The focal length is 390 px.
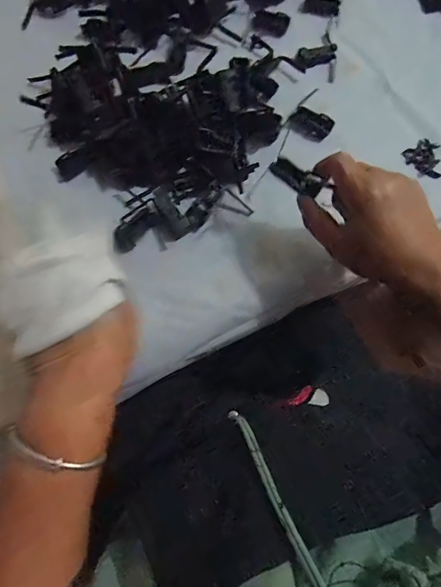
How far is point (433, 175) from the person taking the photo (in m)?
0.410

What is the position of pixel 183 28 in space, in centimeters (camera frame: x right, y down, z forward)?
(-4.5, -32.6, 48.2)

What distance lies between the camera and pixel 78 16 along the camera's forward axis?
0.480m

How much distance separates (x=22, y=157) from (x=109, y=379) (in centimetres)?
27.7

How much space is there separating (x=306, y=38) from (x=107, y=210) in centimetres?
32.8

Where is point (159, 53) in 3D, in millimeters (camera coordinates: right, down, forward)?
(-72, -280, 458)

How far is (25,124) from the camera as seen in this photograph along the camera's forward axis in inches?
17.07

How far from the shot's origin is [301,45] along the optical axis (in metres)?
0.474

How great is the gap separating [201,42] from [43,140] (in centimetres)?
22.2

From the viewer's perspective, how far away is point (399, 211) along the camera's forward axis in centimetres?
28.0

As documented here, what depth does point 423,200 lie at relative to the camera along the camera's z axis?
0.293 m

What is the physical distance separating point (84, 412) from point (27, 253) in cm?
11.3

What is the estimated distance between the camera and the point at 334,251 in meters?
0.322

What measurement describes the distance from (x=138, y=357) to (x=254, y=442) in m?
0.152

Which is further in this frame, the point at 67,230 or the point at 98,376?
the point at 67,230

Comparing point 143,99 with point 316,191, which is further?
point 143,99

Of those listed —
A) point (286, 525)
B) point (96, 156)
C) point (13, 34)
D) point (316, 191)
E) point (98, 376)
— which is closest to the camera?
point (286, 525)

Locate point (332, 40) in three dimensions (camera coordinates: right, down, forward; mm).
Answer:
(139, -315, 486)

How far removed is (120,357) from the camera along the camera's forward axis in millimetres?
286

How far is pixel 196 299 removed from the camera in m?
0.362

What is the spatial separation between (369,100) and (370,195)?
0.223 metres

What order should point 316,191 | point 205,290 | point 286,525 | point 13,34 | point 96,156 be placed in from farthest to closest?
1. point 13,34
2. point 96,156
3. point 205,290
4. point 316,191
5. point 286,525

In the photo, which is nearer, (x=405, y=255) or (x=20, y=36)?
(x=405, y=255)
